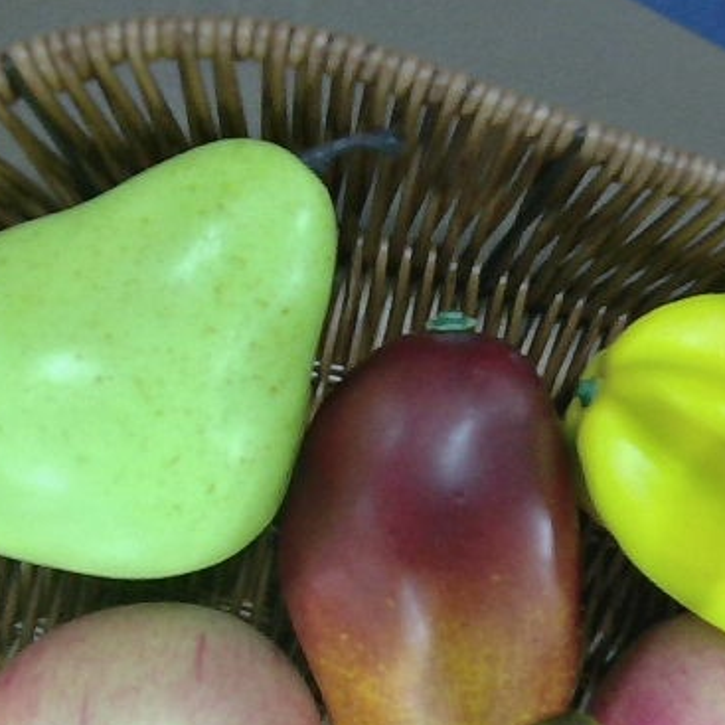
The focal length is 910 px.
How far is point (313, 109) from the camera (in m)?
0.174
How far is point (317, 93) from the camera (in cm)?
17.0
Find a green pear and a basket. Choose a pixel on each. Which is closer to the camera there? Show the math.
Green pear: pixel (95, 378), depth ≈ 15.1 cm
Basket: pixel (524, 216), depth ≈ 19.7 cm
Comparison: 15.1 < 19.7
Answer: green pear
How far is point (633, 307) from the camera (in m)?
0.221
